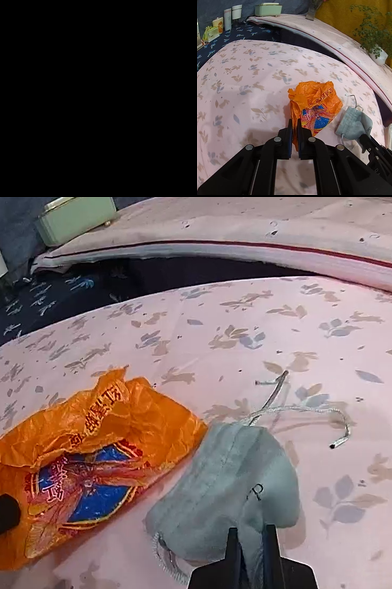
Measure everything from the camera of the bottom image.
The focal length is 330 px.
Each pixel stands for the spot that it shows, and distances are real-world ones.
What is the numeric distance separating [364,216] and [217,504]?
44.9 cm

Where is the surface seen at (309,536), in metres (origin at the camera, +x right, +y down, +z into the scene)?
(0.051, 0.065, 0.135)

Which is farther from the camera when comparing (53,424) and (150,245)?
(150,245)

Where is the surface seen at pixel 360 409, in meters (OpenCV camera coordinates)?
(0.098, 0.008, 0.181)

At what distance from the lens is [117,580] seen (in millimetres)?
145

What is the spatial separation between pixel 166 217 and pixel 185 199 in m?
0.206

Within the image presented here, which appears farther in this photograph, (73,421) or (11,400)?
(11,400)

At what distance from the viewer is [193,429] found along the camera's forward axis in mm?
185

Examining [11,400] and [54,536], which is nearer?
[54,536]

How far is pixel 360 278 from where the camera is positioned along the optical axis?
0.945 ft

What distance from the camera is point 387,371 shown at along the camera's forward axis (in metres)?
0.198

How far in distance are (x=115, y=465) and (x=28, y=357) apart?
0.965 feet

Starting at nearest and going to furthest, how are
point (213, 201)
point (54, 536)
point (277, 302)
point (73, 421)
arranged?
point (54, 536)
point (73, 421)
point (277, 302)
point (213, 201)

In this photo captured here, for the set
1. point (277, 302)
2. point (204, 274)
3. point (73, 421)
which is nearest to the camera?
point (73, 421)

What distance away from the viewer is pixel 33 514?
159mm

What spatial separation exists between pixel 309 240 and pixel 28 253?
31.82 inches

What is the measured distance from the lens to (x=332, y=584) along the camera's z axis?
0.376 ft

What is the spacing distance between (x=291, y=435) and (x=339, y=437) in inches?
1.09

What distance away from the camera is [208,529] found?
122mm

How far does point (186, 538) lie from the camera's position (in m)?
0.126

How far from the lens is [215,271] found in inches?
16.50

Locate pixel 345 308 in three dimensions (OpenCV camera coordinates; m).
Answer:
(0.128, -0.079, 0.267)

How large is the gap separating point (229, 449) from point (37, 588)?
139mm
